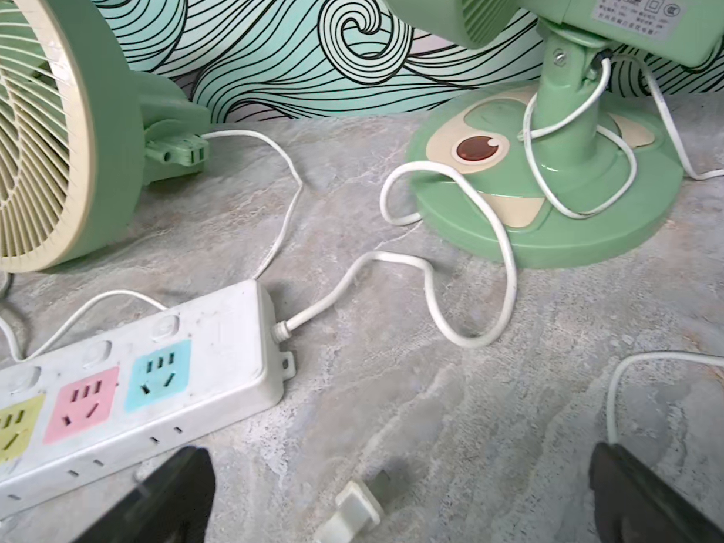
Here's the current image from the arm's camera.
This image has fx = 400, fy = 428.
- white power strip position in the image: <64, 398>
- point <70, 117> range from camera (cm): 28.4
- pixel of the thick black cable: Not in view
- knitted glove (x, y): No knitted glove visible
